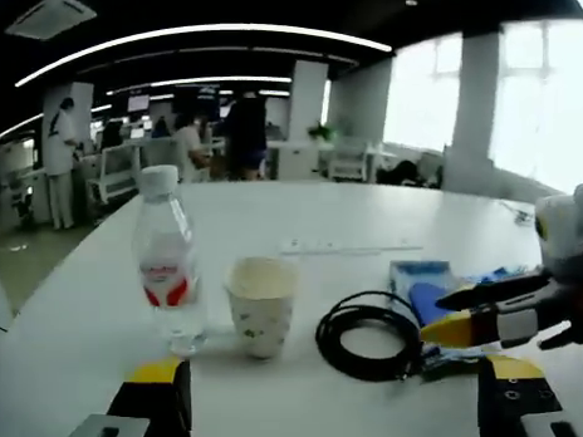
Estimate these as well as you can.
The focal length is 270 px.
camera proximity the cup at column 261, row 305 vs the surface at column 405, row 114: the cup at column 261, row 305
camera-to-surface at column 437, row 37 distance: 2.68 meters
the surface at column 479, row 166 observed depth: 1.33 meters
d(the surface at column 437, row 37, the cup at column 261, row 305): 4.13 meters
